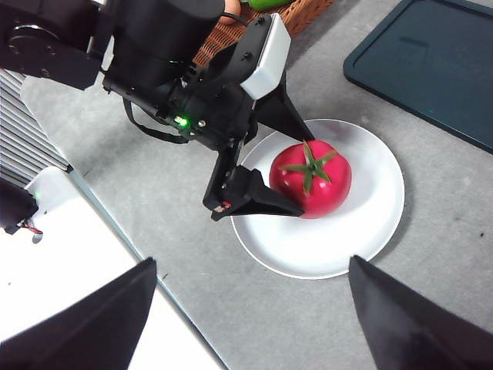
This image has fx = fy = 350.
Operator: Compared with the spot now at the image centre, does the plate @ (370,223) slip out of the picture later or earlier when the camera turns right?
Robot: later
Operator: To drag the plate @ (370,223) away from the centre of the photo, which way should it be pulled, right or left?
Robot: right
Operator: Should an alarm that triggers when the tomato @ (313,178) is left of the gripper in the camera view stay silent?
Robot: yes
